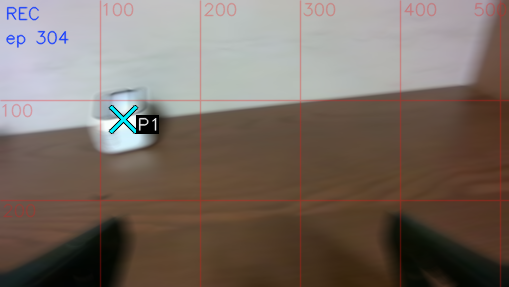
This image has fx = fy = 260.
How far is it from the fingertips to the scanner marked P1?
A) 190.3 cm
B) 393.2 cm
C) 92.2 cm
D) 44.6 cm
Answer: D
